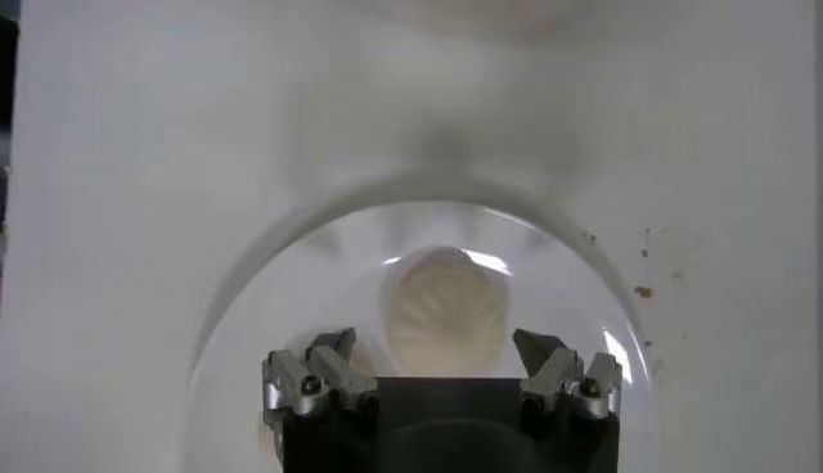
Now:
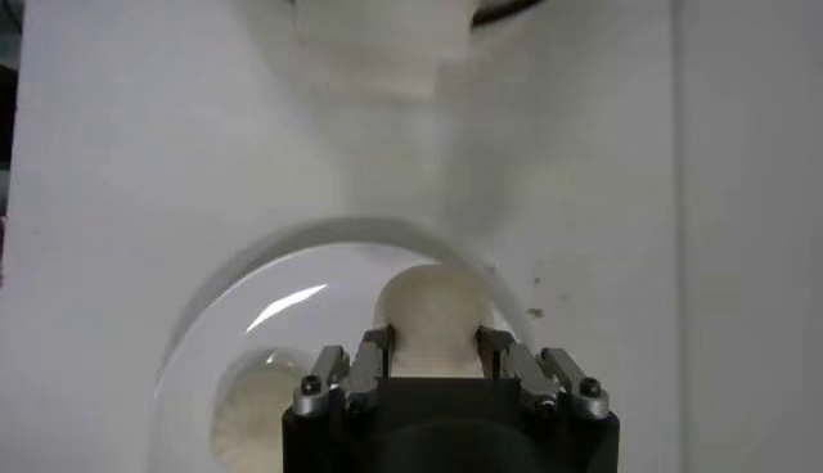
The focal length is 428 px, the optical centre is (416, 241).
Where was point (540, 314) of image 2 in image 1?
[649, 293]
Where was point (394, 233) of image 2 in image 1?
[473, 192]
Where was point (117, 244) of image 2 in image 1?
[138, 205]
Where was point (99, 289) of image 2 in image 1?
[118, 260]
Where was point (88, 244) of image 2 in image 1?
[103, 204]
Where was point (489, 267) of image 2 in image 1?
[587, 236]
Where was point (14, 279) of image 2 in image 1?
[16, 246]
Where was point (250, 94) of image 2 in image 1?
[296, 19]
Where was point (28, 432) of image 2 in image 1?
[39, 431]
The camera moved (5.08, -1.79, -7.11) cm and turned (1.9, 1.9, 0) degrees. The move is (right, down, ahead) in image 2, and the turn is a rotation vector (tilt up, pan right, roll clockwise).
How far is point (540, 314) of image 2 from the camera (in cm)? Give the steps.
Same point in image 1: (649, 293)
Lens distortion: small
Corrected for the turn = (649, 293) rotated by (-1.9, -1.9, 0) degrees = (632, 306)
Disparity in x = 632 - 540 = 92 px
Pixels from centre = 632 - 416 = 216 px
Depth = (focal length * move right - pixels from centre * move ahead) / disparity = (428 * 5.08 - 216 * (-7.11)) / 92 = (2174.24 - (-1535.76)) / 92 = 3710 / 92 = 40.3 cm
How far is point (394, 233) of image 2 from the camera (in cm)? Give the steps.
Same point in image 1: (473, 192)
Lens distortion: small
Corrected for the turn = (473, 192) rotated by (-1.9, -1.9, 0) degrees = (458, 206)
Disparity in x = 458 - 394 = 64 px
Pixels from centre = 458 - 416 = 42 px
Depth = (focal length * move right - pixels from centre * move ahead) / disparity = (428 * 5.08 - 42 * (-7.11)) / 64 = (2174.24 - (-298.62)) / 64 = 2472.86 / 64 = 38.6 cm
